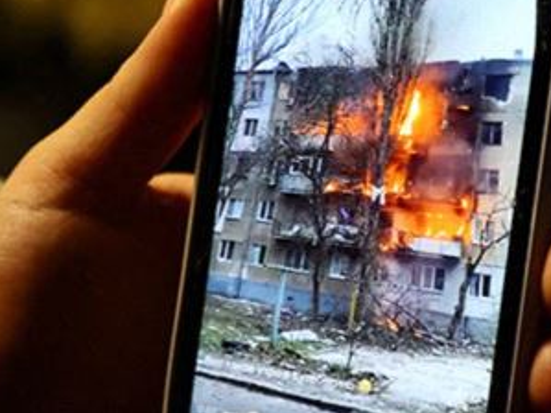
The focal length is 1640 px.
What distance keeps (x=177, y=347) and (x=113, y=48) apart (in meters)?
0.37

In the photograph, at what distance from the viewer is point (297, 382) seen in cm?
49

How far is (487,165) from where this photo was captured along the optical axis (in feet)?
1.54

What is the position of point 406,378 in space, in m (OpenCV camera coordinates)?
(0.04, 0.05, 0.48)

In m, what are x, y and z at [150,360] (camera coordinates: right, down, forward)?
(-0.04, 0.05, 0.54)

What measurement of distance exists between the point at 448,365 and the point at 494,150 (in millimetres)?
64

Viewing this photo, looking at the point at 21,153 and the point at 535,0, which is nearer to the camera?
the point at 535,0

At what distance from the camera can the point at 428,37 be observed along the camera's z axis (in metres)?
0.47

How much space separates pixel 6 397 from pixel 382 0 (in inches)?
7.3

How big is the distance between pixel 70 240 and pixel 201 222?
0.18 ft

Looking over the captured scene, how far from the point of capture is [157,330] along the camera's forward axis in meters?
0.53

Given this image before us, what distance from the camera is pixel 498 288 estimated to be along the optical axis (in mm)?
471

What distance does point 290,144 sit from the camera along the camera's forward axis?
48 centimetres

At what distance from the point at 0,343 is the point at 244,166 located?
109mm

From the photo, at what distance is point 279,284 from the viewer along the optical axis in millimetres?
488

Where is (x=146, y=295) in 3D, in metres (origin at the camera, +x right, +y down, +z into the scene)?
(-0.04, 0.03, 0.54)

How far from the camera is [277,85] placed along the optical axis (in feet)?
1.59

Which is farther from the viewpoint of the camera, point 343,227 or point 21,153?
point 21,153

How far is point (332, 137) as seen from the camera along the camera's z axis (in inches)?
18.8

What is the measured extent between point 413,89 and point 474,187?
0.03 meters
